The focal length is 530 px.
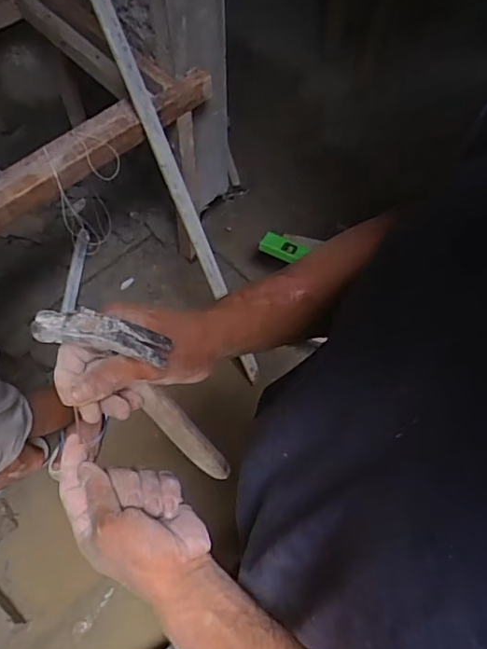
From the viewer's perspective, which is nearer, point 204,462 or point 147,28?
point 204,462

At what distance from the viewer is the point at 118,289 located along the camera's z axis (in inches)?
64.01

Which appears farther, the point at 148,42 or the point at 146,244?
the point at 146,244

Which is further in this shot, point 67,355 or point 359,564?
point 67,355

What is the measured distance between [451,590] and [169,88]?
1.13 meters

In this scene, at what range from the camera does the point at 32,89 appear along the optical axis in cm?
158.7

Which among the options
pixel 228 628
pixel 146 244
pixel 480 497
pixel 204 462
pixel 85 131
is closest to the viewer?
pixel 480 497

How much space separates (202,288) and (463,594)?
58.35 inches

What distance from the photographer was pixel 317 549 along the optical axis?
0.32m

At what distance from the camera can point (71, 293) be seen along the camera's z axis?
1.58 meters

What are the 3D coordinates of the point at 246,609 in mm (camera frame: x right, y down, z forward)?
(2, 217, 404)

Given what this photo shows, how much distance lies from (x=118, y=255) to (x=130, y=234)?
0.08 metres

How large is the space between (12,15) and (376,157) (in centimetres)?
116.2

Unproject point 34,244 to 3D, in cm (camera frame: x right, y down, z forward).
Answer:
(-65.5, -25.0, 162.4)

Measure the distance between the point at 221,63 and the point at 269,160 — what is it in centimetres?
62.7

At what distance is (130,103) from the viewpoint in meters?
1.10

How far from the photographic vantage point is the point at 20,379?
4.907 feet

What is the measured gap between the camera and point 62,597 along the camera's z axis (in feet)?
4.30

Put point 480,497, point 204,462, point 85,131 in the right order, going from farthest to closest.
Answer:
point 85,131 > point 204,462 > point 480,497

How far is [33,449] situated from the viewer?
1.39m

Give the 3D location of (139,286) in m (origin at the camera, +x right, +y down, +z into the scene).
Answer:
(-0.333, -0.121, 1.661)

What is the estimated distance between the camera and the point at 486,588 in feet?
0.62

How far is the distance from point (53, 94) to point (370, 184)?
42.89 inches
